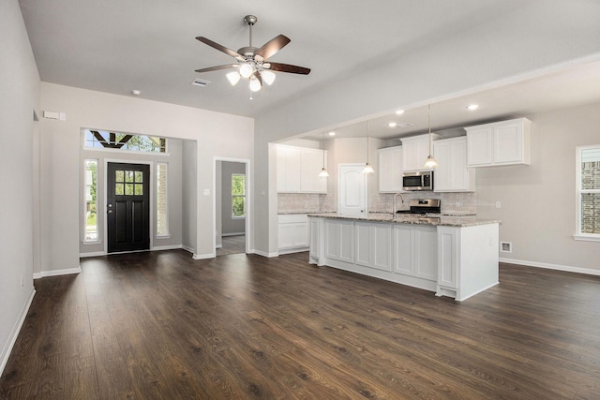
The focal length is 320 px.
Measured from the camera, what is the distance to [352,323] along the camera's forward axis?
314 cm

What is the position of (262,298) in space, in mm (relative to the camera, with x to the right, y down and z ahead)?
(-459, 1189, 3924)

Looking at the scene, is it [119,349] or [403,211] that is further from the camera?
[403,211]

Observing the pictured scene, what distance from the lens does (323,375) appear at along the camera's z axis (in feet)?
7.30

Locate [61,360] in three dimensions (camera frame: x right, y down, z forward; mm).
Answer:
(-1787, 1201, 2434)

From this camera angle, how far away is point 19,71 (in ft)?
10.1

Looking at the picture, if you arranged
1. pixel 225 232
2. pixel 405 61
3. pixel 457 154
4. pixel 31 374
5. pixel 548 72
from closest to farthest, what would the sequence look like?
1. pixel 31 374
2. pixel 548 72
3. pixel 405 61
4. pixel 457 154
5. pixel 225 232

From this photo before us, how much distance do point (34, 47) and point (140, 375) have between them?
12.9 feet

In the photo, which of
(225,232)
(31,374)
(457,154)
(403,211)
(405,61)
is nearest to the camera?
(31,374)

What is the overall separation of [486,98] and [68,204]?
669cm

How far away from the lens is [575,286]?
4473 mm

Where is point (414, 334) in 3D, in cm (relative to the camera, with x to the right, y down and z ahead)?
(102, 120, 288)

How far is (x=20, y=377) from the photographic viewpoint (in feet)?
7.25

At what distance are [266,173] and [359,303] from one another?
3.72 metres

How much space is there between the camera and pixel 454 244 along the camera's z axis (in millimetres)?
3859

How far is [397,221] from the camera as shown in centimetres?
441

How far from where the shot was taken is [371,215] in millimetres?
5320

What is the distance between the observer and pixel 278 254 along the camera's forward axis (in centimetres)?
695

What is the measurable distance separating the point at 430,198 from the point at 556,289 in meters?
3.31

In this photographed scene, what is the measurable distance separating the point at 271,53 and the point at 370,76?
1.81m

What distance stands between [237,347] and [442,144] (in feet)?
19.1

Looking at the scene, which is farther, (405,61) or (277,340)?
(405,61)

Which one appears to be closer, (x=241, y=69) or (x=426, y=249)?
(x=241, y=69)
